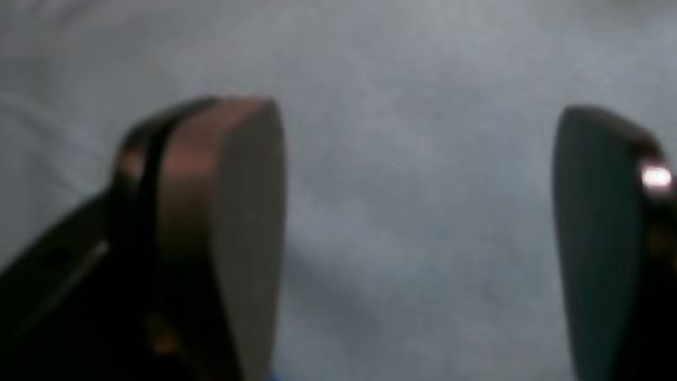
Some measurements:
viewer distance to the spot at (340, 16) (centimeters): 30.3
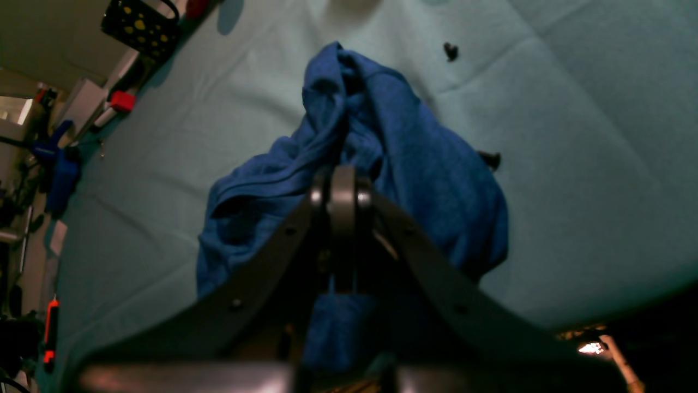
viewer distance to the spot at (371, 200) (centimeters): 9.4
